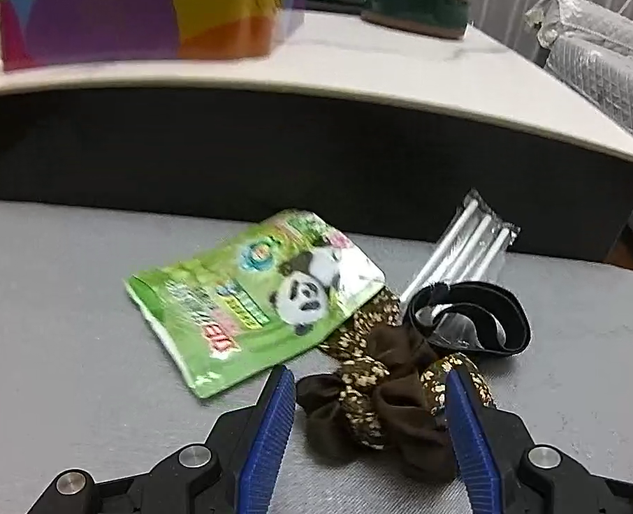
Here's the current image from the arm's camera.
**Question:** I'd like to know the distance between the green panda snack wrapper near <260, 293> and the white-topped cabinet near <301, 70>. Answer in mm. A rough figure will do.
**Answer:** 143 mm

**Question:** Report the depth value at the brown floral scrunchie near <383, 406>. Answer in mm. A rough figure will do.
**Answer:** 148 mm

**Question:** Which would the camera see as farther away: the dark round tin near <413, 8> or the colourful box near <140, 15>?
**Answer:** The dark round tin

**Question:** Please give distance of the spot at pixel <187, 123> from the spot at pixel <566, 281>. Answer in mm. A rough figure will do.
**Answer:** 278 mm

